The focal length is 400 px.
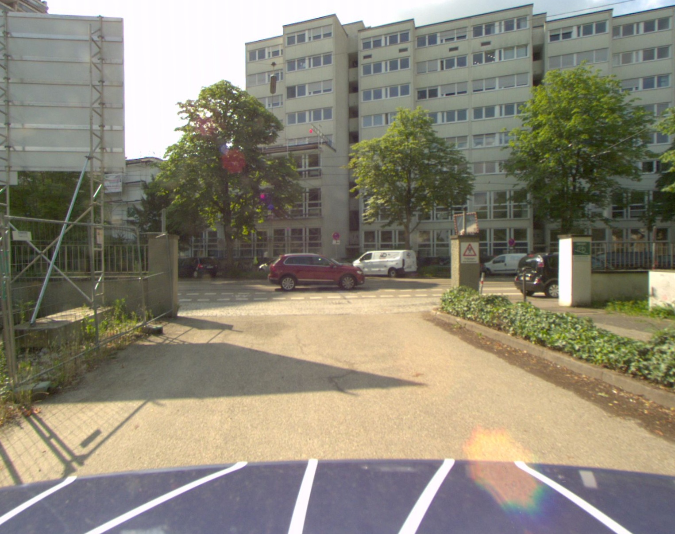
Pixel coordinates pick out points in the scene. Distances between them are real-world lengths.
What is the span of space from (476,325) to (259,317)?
5.64 metres

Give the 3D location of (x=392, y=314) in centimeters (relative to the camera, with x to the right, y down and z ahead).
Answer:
(167, 148, 1272)

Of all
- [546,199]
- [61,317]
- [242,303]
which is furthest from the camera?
[546,199]

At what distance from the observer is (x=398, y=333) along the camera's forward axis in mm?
8819

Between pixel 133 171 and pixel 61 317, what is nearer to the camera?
pixel 61 317

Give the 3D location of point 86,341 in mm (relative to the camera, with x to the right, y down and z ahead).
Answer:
(-4409, 1293, 6815)

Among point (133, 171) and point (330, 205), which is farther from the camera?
point (133, 171)

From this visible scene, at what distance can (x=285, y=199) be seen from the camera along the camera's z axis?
28.8m

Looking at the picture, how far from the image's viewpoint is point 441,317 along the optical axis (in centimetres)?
1148

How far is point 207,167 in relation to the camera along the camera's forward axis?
2773cm

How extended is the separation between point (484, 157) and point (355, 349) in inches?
1488

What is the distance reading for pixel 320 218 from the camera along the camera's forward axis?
35324 millimetres

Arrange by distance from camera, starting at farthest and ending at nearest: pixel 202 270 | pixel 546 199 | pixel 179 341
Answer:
pixel 546 199 > pixel 202 270 > pixel 179 341

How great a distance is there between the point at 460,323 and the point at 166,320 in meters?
6.47

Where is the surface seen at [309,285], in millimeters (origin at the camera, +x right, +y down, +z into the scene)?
(-1280, 798, 17408)

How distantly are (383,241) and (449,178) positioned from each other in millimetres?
14595

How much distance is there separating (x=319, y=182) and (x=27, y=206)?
22.6m

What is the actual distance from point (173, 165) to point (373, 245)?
2145 cm

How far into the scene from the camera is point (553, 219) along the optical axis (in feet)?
118

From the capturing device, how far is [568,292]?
1368cm

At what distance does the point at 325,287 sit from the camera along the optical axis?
17115 mm

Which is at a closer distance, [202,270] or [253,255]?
[202,270]

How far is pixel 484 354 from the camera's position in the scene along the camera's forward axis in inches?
265
